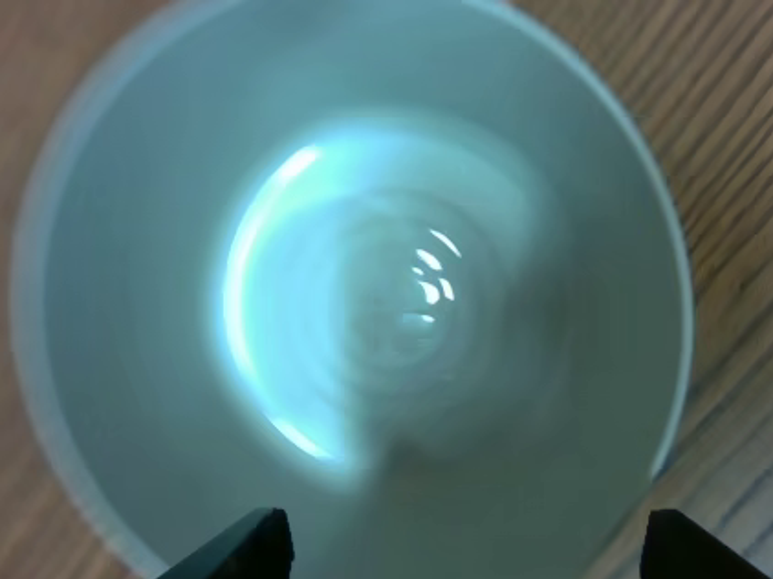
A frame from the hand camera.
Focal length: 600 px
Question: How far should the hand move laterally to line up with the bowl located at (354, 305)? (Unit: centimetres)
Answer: 2.6 cm to the left.

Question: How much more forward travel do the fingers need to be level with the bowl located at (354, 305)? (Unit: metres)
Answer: Approximately 0.066 m.

